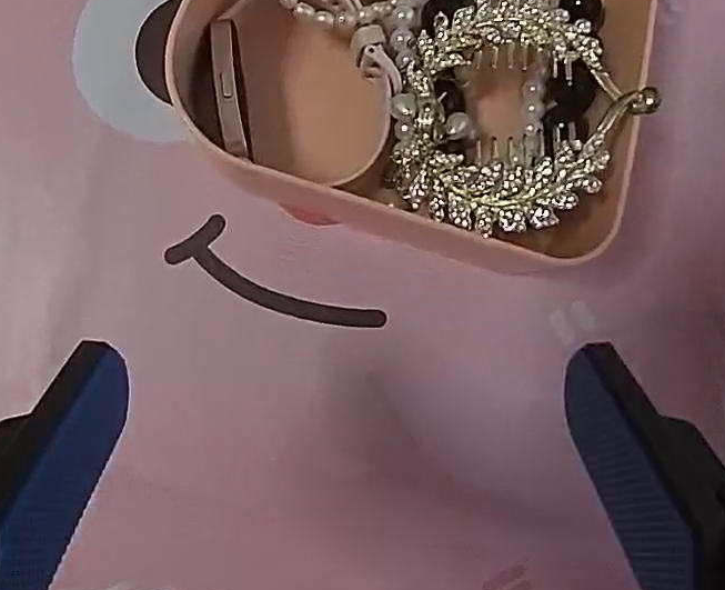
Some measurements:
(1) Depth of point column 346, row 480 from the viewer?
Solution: About 21 centimetres from the camera.
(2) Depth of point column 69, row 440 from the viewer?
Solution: About 10 centimetres from the camera.
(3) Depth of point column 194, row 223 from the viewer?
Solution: About 21 centimetres from the camera.
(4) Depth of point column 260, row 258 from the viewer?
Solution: About 21 centimetres from the camera.
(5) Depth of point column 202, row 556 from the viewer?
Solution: About 20 centimetres from the camera.
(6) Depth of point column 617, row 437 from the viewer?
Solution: About 10 centimetres from the camera.
